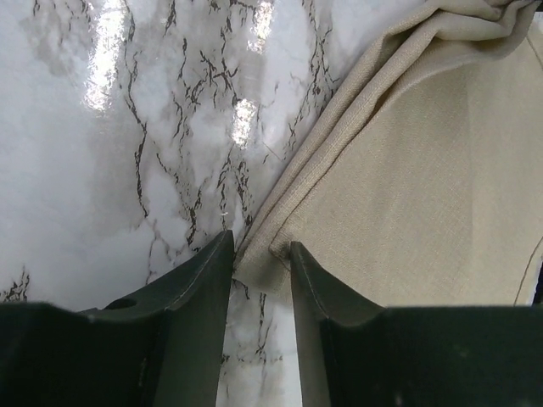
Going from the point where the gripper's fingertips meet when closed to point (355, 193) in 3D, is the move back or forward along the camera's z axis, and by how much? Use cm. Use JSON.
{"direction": "forward", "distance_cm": 2.9}

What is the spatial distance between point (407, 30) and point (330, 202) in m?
0.098

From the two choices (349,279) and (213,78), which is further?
(349,279)

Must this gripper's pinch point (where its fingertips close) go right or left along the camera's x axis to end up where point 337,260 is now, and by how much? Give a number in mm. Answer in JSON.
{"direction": "right", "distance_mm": 40}

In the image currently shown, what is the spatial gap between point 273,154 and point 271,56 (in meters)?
0.045

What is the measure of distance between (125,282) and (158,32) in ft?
0.331

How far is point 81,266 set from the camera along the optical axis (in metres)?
0.128

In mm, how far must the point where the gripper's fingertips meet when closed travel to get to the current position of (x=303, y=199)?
32

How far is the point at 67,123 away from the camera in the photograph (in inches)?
4.70

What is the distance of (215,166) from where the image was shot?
14.7cm

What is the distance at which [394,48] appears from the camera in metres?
0.172

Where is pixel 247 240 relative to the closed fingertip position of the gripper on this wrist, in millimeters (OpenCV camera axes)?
(-6, -3, 7)

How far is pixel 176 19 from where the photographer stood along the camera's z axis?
132mm

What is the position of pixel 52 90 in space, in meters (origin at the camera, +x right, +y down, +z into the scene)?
(-0.078, -0.041, 0.116)

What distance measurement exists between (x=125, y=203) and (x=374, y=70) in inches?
5.28

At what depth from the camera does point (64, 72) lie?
0.384ft

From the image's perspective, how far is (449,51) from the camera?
0.173 meters

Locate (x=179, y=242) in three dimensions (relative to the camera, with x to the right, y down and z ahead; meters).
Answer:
(-0.041, 0.015, 0.144)

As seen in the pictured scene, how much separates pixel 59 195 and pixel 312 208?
0.107 m

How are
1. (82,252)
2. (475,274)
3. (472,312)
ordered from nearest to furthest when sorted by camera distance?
(472,312), (82,252), (475,274)

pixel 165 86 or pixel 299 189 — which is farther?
pixel 299 189

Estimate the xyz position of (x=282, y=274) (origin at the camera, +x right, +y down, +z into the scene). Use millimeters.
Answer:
(5, 33, 166)

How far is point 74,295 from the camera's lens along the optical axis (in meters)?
0.128

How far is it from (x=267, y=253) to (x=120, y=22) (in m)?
0.111

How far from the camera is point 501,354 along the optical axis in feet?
0.099

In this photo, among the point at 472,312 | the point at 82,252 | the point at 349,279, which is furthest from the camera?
the point at 349,279

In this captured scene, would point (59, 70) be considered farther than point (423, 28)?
No
